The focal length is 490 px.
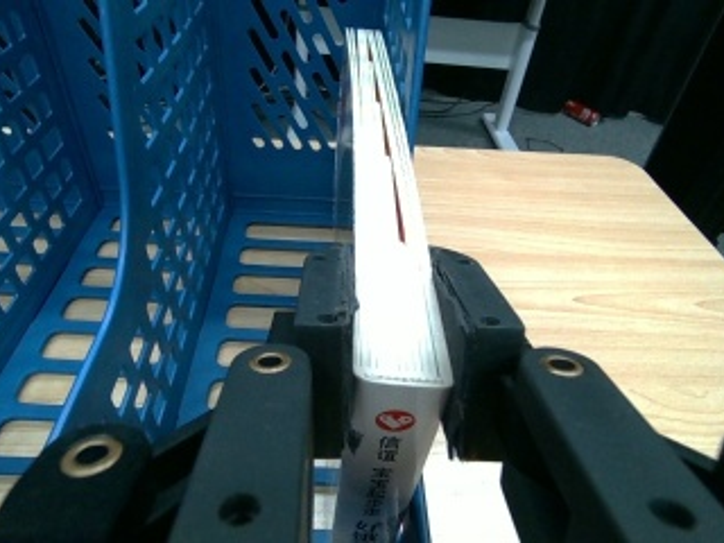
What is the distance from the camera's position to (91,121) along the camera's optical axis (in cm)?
26.6

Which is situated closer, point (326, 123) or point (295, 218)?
point (326, 123)

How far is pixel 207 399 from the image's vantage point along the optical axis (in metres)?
0.217

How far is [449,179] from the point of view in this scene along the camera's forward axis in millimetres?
373

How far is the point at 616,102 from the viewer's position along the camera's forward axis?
6.369 ft

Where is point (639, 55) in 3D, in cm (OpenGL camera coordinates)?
(101.6, 79.4, -182.7)

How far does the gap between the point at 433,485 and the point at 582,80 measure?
2056mm

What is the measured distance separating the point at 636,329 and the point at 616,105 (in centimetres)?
199.3

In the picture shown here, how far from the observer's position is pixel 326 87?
10.34 inches

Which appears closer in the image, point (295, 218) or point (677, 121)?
point (295, 218)

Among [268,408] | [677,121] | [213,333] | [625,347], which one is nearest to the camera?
[268,408]

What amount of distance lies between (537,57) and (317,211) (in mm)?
1768

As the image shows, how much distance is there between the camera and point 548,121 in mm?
1896

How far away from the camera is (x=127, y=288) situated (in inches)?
5.74

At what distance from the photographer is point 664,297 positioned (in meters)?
0.296

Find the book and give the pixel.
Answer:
[388, 281]

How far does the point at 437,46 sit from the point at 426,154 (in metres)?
1.388

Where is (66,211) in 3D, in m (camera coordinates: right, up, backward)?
(-0.165, 0.034, -0.268)
